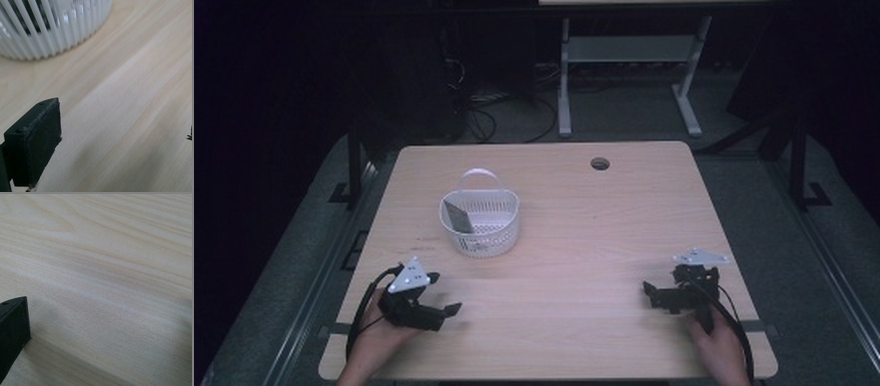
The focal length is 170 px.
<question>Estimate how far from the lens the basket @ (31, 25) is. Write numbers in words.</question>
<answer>thirteen centimetres</answer>
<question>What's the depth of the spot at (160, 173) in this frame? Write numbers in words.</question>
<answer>eleven centimetres</answer>
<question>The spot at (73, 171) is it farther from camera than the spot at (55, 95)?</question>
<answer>no</answer>
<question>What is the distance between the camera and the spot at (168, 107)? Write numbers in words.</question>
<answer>fourteen centimetres</answer>
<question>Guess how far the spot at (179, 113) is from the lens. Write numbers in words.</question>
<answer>thirteen centimetres</answer>
